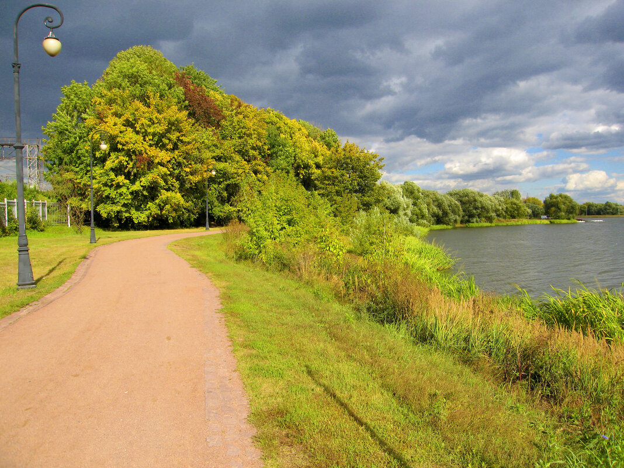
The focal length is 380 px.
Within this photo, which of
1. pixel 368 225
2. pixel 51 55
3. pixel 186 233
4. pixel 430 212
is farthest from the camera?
pixel 430 212

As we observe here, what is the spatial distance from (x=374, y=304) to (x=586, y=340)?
4.49 m

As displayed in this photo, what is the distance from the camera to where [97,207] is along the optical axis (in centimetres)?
2952

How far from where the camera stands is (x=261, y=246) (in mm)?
15094

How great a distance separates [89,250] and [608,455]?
60.1 ft

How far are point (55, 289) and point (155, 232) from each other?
2020cm

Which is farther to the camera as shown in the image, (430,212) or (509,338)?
(430,212)

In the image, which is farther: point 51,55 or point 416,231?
point 416,231

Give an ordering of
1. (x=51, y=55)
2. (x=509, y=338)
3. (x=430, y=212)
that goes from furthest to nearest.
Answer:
(x=430, y=212)
(x=51, y=55)
(x=509, y=338)

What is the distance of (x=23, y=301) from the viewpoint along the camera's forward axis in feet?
26.9

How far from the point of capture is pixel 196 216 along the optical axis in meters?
37.1

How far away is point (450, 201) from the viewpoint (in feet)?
229

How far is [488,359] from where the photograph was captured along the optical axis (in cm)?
627

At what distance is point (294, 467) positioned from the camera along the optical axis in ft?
9.96

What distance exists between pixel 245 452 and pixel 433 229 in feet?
206

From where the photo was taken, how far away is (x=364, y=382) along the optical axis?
456 cm

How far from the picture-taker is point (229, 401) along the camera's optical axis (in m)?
4.11

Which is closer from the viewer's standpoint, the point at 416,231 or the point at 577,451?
the point at 577,451

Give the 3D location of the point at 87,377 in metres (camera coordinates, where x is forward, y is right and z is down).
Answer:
(4.70, -2.77, 1.77)

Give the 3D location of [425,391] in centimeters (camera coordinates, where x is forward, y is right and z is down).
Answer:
(431, 128, 178)

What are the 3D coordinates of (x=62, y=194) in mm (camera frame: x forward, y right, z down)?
(30422, -19924, -3177)

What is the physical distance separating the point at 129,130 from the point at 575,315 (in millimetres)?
30133

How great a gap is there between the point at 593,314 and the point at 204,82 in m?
48.8
